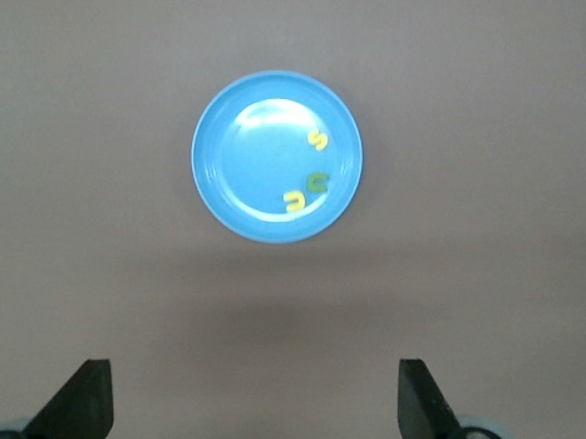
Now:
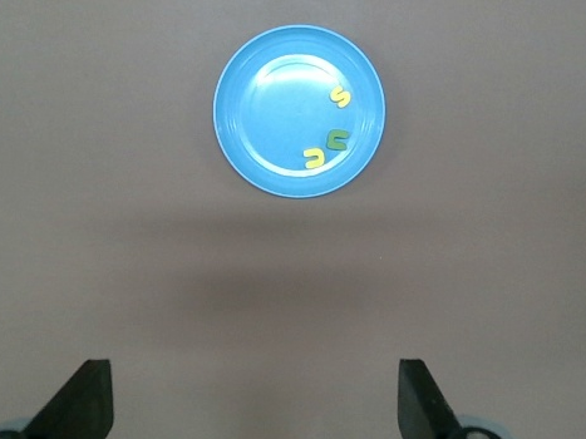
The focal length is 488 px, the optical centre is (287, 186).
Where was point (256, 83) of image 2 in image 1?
[234, 130]
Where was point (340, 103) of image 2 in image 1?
[318, 146]
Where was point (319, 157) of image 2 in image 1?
[299, 200]
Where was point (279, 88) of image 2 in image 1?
[257, 134]
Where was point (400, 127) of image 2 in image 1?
[381, 167]
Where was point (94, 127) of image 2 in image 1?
[77, 180]
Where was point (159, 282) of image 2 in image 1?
[146, 333]
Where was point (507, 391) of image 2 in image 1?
[513, 438]
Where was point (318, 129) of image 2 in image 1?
[297, 173]
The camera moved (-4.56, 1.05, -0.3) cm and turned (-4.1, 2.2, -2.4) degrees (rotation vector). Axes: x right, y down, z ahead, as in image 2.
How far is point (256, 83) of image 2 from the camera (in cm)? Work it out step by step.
Match in image 1: (234, 130)
Lens distortion: small
Corrected for the turn = (234, 130) rotated by (4.1, -2.2, 2.4) degrees = (217, 91)
Disparity in x = 217 - 256 = -39 px
Pixels from centre = 217 - 287 = -70 px
Depth = (focal length · move right - pixels from centre · move ahead) / disparity = (488 · (-4.56) - (-70) · (-0.3)) / (-39) = (-2225.28 - 21) / (-39) = -2246.28 / (-39) = 57.6 cm
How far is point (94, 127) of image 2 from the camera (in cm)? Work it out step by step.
Match in image 1: (77, 180)
Lens distortion: small
Corrected for the turn = (77, 180) rotated by (4.1, -2.2, 2.4) degrees = (55, 135)
Disparity in x = 55 - 94 = -39 px
Pixels from centre = 55 - 287 = -232 px
Depth = (focal length · move right - pixels from centre · move ahead) / disparity = (488 · (-4.56) - (-232) · (-0.3)) / (-39) = (-2225.28 - 69.6) / (-39) = -2294.88 / (-39) = 58.8 cm
